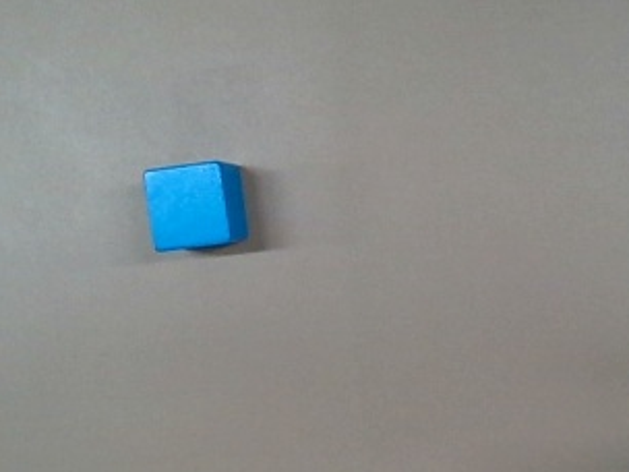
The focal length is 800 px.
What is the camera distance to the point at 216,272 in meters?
0.54

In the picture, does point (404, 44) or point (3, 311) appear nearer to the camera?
point (404, 44)

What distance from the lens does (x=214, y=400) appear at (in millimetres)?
547

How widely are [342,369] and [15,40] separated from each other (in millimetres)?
305

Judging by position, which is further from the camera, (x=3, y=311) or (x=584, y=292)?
(x=3, y=311)

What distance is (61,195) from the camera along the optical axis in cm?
55.6

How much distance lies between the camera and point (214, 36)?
535 millimetres

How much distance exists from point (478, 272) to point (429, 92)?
11.8 centimetres

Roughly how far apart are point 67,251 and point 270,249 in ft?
0.46

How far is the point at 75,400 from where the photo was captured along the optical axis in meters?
0.56

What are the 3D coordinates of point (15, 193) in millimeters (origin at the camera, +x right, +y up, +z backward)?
(-201, 27, -561)

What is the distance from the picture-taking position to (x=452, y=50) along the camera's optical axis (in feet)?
1.68

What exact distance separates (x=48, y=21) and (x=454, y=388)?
35.8 centimetres

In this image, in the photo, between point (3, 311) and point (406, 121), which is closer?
point (406, 121)

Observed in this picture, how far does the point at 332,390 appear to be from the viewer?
1.751 feet

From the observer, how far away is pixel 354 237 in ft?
1.73

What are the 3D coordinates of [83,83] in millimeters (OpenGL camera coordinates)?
(-150, 98, -550)

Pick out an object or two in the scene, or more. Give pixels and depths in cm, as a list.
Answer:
- blue cube (195,208): 48.5 cm
